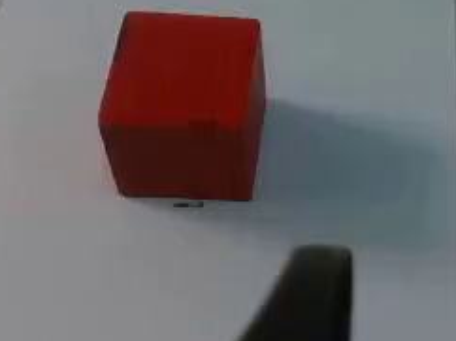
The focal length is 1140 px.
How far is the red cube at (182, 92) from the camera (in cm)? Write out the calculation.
True size ≈ 7.0 cm
Endpoints: (175, 200), (188, 14)
Size in pixels = √((188 − 175)² + (200 − 14)²) = 186 px
Distance = focal length × true size / size in pixels = 1140 × 7.0 / 186 = 42.9 cm
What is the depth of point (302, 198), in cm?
43.3
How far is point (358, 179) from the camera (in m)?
0.439
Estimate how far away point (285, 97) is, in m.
0.463
